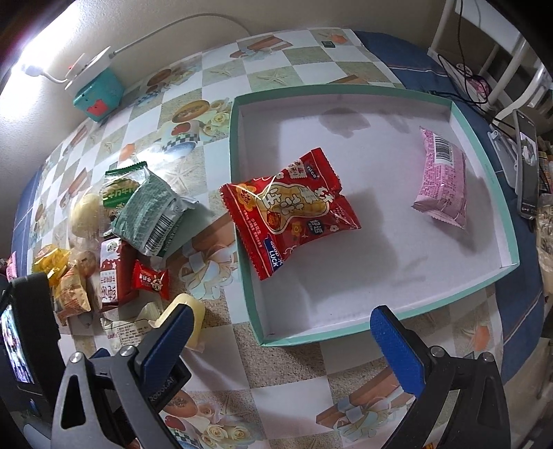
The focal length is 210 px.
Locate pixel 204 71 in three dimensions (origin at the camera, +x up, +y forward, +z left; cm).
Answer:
(27.9, 24.4, 12.3)

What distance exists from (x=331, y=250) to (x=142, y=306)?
0.623 ft

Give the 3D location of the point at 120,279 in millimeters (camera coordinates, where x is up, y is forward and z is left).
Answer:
(-34, 157, 151)

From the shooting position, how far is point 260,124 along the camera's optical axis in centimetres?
20.2

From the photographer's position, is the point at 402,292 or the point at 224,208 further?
the point at 224,208

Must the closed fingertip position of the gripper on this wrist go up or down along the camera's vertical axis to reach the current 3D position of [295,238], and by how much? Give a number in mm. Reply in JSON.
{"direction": "up", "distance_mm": 40}

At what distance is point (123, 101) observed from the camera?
256 mm

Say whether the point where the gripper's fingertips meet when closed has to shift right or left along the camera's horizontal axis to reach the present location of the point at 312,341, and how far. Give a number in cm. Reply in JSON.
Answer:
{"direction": "right", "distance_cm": 2.1}

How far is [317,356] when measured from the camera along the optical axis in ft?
0.512

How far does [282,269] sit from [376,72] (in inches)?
12.42

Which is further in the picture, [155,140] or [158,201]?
[155,140]

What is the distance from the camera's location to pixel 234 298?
17.2 centimetres

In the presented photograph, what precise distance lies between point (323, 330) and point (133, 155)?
302 mm

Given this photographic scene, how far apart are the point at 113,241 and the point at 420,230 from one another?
29.9 cm

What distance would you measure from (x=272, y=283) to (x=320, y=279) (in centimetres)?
3.9

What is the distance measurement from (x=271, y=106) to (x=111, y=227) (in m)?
0.206

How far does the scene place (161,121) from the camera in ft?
0.735

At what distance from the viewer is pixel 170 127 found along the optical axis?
21.9 cm

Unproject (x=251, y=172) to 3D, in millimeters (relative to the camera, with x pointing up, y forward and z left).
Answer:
(66, 190, 27)

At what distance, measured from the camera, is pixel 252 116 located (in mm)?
202

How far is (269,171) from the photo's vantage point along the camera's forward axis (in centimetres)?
18.9

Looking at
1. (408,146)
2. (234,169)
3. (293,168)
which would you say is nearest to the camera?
(293,168)

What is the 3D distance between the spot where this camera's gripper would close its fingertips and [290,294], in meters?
0.038

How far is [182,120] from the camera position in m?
0.220

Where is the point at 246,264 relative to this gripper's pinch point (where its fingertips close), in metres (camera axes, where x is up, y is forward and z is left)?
(0.022, 0.022, 0.025)

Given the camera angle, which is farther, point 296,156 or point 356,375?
point 296,156

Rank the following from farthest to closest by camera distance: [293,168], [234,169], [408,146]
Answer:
[408,146], [234,169], [293,168]
